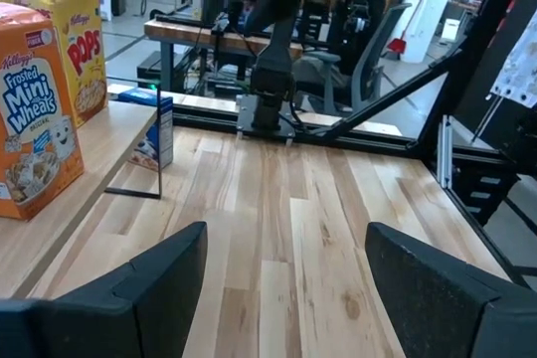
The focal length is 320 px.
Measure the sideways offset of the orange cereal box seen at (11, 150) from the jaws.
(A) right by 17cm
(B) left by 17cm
(B)
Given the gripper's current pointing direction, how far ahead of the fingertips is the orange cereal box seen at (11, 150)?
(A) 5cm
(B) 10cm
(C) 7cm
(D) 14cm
(B)
